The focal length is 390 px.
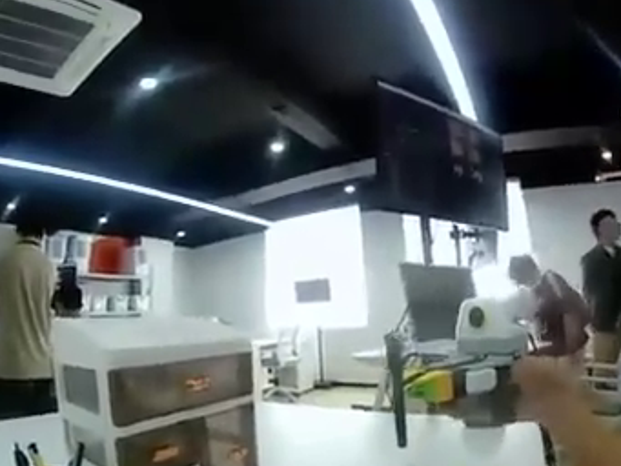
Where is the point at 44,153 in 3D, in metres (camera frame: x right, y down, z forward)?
(-2.749, -0.982, 3.319)

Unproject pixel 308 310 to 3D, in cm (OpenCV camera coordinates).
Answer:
(-2.4, 110.9, 545.1)

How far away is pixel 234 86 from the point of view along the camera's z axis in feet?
10.091

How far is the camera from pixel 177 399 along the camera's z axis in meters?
0.373

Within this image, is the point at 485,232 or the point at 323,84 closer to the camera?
the point at 485,232

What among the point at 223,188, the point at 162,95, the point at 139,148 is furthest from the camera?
the point at 223,188

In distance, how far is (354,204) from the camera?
5.593 m

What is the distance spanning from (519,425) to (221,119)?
3512mm

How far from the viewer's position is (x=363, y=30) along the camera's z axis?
2.499m

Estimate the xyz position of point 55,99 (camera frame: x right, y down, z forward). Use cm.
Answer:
(-207.9, -124.8, 259.8)

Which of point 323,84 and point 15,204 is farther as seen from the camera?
point 15,204

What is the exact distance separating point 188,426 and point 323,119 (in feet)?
11.972

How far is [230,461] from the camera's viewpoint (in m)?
0.421

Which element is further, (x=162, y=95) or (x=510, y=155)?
(x=510, y=155)

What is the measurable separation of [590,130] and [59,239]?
6.528 meters

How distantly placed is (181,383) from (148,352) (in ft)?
0.188

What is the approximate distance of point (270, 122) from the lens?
3736 mm

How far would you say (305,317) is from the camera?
17.833ft

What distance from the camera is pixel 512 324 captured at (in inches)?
14.36

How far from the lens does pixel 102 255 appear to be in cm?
513.3

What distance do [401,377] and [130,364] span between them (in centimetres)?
26.2

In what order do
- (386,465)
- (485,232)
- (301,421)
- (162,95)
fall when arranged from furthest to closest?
1. (162,95)
2. (485,232)
3. (301,421)
4. (386,465)

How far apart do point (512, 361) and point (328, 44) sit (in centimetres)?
279.3
